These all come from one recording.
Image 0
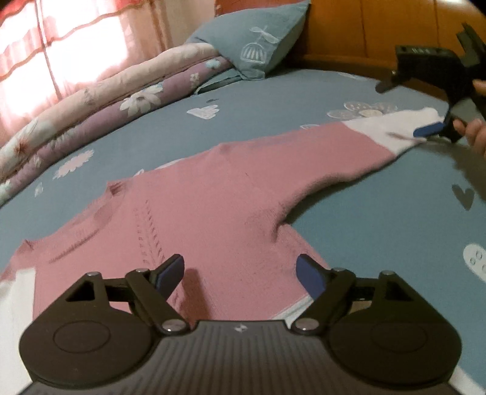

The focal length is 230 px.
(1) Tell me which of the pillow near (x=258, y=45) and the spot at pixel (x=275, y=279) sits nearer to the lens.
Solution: The spot at pixel (x=275, y=279)
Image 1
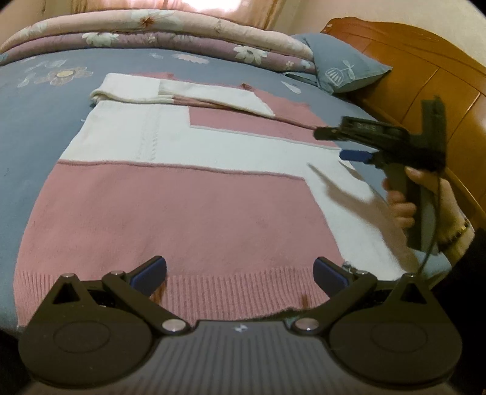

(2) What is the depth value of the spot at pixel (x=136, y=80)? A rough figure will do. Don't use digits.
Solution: Thirty-six centimetres
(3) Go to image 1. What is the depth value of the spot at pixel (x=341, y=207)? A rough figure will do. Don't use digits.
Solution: Twenty-seven centimetres
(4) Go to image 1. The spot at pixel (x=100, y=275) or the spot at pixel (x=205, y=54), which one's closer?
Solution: The spot at pixel (x=100, y=275)
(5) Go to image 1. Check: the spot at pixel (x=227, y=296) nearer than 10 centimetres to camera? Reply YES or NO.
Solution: NO
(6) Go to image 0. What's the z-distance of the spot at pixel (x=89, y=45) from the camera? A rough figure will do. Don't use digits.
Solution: One hundred thirty-three centimetres
